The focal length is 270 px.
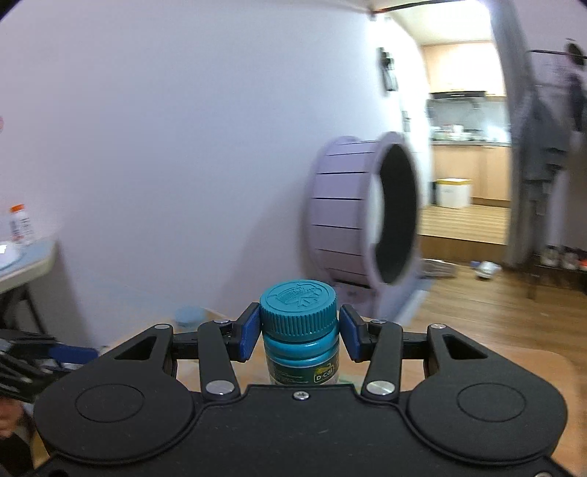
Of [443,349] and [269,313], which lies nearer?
[443,349]

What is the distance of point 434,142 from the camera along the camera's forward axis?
3000mm

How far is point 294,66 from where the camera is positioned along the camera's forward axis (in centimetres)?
117.0

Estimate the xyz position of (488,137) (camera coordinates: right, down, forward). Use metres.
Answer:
(2.503, -1.417, 2.809)

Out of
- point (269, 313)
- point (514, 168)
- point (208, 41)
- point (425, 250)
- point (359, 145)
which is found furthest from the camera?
point (425, 250)

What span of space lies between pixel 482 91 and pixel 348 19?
221.7 cm

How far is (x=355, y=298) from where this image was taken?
50.10 inches

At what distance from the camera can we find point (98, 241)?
66.5 cm

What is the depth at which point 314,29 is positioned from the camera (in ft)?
4.031

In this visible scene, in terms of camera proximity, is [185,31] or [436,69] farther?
[436,69]

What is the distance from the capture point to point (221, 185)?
987mm

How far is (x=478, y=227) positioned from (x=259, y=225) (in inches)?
75.25

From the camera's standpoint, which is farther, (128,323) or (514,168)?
(514,168)

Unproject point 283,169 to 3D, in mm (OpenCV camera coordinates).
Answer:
(-78, -336, 1214)

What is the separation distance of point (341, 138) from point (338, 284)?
2.440ft

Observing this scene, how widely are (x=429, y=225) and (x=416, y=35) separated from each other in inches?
102.37

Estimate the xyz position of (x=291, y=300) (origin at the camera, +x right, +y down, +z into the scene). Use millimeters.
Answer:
(-4, 28, 132)

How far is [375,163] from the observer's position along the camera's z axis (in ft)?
3.428

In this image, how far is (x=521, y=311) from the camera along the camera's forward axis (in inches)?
42.28

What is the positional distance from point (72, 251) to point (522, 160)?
212.4 centimetres

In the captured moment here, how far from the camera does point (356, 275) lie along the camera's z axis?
1174 mm

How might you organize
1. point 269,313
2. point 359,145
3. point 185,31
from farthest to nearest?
point 359,145, point 185,31, point 269,313

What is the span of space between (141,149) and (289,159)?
68.6 centimetres
